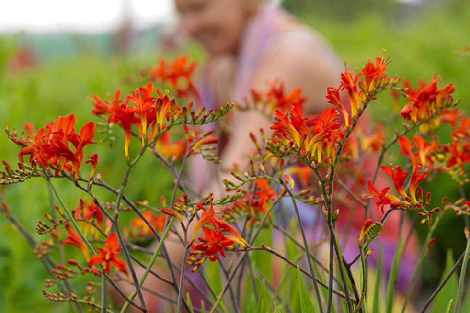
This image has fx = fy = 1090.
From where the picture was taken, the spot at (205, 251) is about 119.5 cm away.
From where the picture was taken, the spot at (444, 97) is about 132.9 cm away.
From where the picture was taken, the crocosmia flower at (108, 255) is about 122.8 cm away.
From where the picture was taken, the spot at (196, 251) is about 122.6 cm away.
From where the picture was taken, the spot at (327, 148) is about 121.7 cm away.
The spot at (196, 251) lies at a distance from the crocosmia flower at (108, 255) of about 9.9 cm.
